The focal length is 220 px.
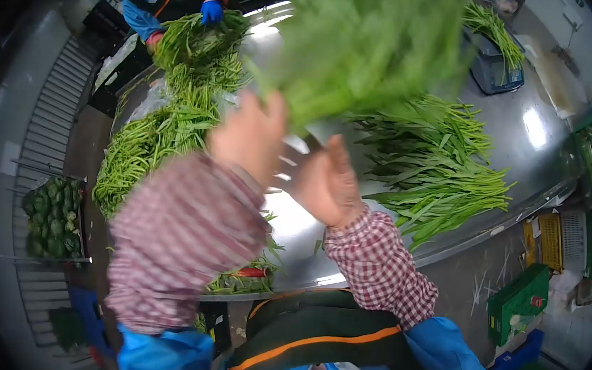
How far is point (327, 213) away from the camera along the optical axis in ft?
0.880

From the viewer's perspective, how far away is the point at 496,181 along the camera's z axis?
435mm

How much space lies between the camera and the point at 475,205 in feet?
1.472

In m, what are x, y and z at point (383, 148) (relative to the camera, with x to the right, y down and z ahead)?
(0.237, -0.100, 0.556)

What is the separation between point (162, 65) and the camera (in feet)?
1.883

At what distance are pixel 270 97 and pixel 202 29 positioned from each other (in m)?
0.685

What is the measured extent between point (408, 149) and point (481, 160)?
11.22 inches

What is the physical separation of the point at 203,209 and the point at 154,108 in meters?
0.977

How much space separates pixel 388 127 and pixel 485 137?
32.8cm

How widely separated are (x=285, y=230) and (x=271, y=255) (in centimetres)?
7.6

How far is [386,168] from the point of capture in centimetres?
53.7

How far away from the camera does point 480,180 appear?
0.447 meters

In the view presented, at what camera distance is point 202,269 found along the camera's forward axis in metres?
0.152

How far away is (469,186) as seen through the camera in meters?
0.446

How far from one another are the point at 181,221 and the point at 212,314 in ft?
4.519

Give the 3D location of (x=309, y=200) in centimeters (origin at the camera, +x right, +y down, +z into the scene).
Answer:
(1.7, 1.9, 27.4)

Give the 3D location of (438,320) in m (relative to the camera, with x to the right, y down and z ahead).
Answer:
(0.208, 0.200, 0.223)

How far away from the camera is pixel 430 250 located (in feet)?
1.576
